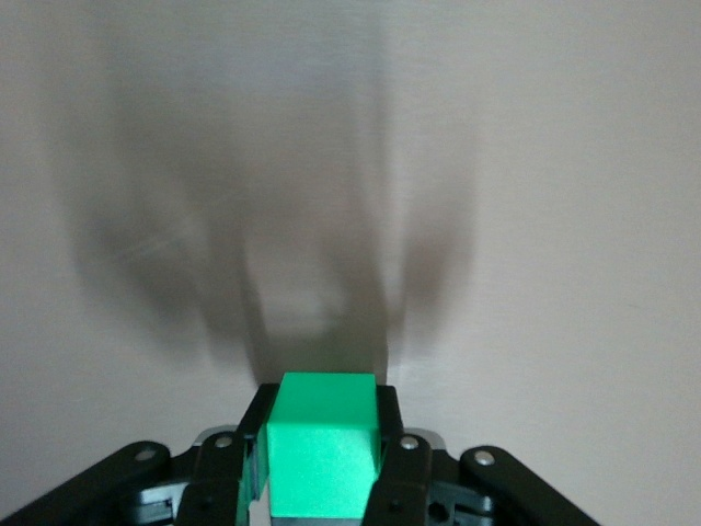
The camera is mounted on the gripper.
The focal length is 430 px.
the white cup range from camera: Not in view
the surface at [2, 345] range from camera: 6.3 inches
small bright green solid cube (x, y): [322, 455]
